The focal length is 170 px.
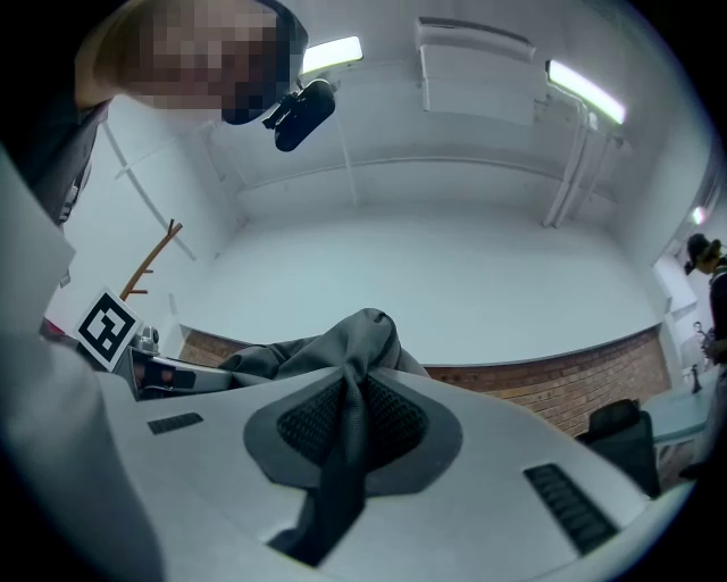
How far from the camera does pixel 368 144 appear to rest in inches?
59.07

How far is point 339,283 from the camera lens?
1.252 m

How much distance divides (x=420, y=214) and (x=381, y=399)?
5.991 ft

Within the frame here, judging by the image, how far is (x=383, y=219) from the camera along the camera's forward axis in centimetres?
164.9

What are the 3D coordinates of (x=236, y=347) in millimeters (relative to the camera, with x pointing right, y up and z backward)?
(-1009, -510, -1182)

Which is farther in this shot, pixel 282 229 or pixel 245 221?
pixel 245 221

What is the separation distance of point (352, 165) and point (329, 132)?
1.505ft

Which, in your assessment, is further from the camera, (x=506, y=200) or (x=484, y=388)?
(x=506, y=200)

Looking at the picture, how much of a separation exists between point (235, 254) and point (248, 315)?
1020 millimetres

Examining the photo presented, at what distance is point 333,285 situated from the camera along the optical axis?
1.249 meters

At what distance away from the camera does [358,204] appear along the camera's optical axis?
1.840m

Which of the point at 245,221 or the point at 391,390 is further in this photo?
the point at 245,221

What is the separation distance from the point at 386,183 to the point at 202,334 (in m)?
2.409

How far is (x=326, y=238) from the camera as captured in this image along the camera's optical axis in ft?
5.288

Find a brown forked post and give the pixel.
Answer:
(147,263)

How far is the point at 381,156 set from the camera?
1577 mm

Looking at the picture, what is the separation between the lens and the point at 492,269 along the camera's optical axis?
1108 millimetres

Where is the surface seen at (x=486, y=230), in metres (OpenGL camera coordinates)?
(1.188, 0.515, -1.368)
